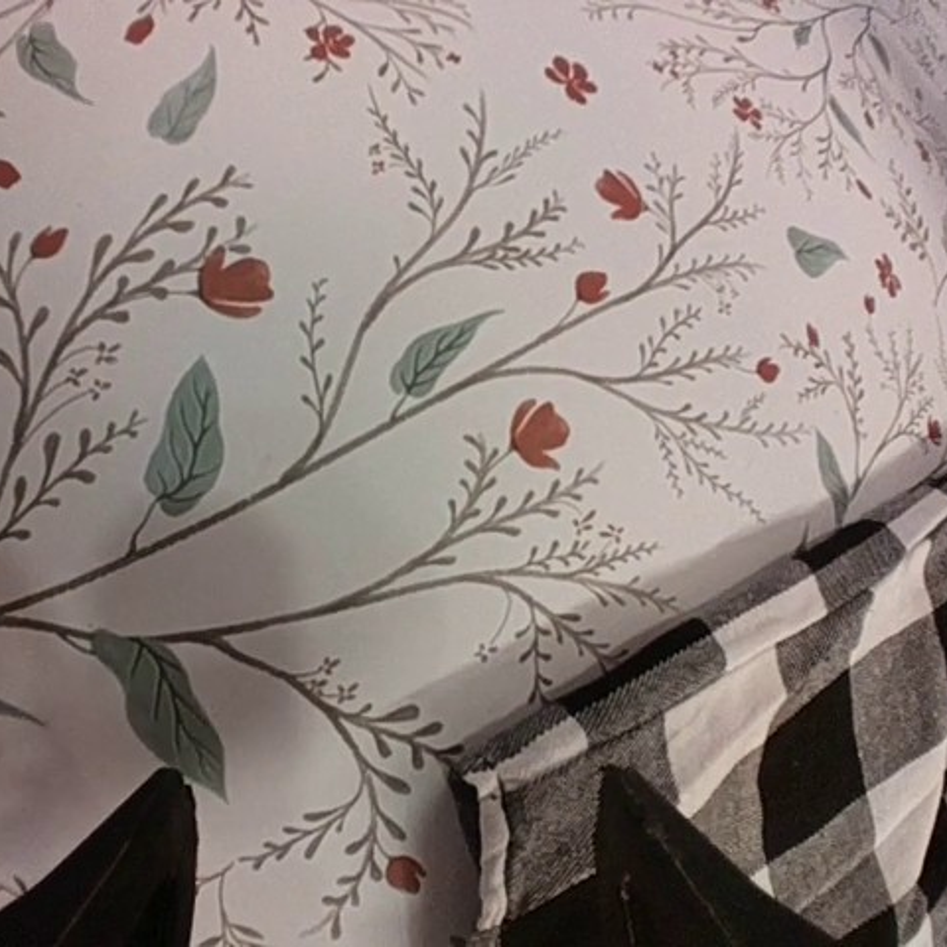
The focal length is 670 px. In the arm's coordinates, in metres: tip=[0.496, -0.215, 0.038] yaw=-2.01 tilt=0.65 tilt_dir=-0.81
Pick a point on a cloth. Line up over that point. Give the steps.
Cloth: pixel (831, 721)
Where the gripper would land: (349, 745)
Error right in the picture ≈ 0.127 m
Error up in the picture ≈ -0.010 m (measured in the arm's xy plane; from this camera angle, the point appears above the landing spot)
Picture right, in the arm's axes = (cos(yaw), sin(yaw)) = (cos(-2.01), sin(-2.01)) = (-0.425, -0.905)
Picture up, in the arm's axes = (-sin(yaw), cos(yaw)) = (0.905, -0.425)
Move = error right * picture right + error up * picture up = 0.127 * (-0.425, -0.905) + (-0.010) * (0.905, -0.425) = (-0.063, -0.111) m
Goal = tip + move = (0.496, -0.215) + (-0.063, -0.111) = (0.433, -0.326) m
Length of the move = sqrt((-0.063)^2 + (-0.111)^2) = 0.128 m
Lined up already (within 0.02 m)? 0.128 >= 0.02, so no
